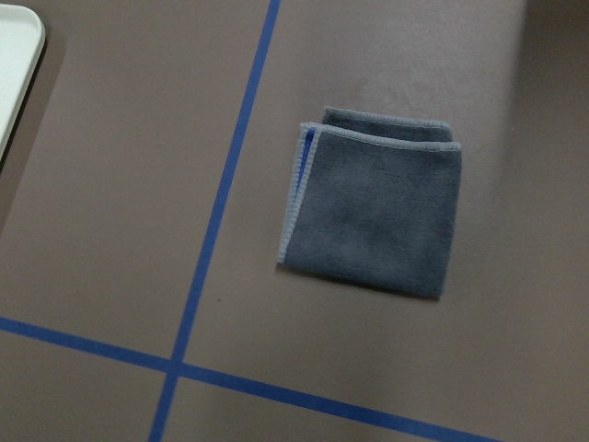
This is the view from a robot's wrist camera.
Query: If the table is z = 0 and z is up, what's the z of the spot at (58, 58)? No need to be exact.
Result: It's 0 cm up.
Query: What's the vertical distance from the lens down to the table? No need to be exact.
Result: The camera is at 33 cm.
